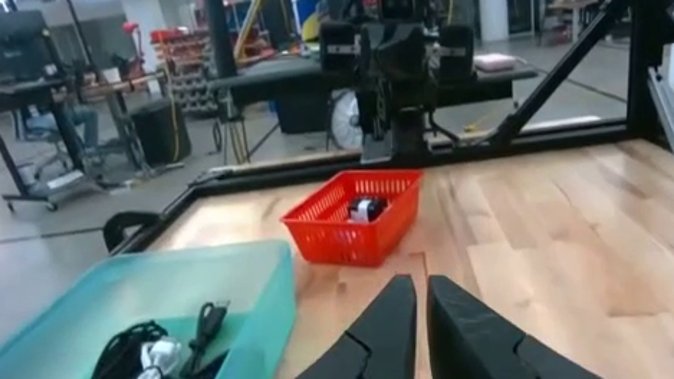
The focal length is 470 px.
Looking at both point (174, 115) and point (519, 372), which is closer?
point (519, 372)

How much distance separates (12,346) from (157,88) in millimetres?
3962

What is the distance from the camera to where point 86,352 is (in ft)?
1.43

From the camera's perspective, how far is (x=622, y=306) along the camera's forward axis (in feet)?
1.17

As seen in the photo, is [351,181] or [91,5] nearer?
[351,181]

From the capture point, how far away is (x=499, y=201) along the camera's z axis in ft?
1.93

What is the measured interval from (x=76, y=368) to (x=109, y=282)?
0.290 ft

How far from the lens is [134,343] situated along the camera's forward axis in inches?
16.25

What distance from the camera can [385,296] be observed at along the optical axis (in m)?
0.09

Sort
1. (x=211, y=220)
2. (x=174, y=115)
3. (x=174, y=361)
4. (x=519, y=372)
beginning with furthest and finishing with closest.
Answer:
(x=174, y=115)
(x=211, y=220)
(x=174, y=361)
(x=519, y=372)

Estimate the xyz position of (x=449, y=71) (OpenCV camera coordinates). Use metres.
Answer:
(0.136, -0.143, 0.559)

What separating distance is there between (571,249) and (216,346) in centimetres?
35.7

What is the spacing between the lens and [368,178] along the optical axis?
62.3 centimetres

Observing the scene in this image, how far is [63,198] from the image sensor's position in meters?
3.69

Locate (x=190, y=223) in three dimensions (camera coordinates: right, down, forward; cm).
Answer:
(-22.7, 5.4, 74.7)

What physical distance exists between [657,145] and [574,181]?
0.18m

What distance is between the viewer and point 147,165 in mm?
3820

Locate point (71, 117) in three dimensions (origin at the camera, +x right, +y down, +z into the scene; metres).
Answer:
(-2.051, -0.557, 3.810)

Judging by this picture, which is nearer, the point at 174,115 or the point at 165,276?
the point at 165,276

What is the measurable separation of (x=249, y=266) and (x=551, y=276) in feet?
0.96

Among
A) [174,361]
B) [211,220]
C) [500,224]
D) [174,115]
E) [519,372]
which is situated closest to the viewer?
[519,372]

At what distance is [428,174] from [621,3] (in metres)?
0.37

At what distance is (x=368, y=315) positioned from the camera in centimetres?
8.0
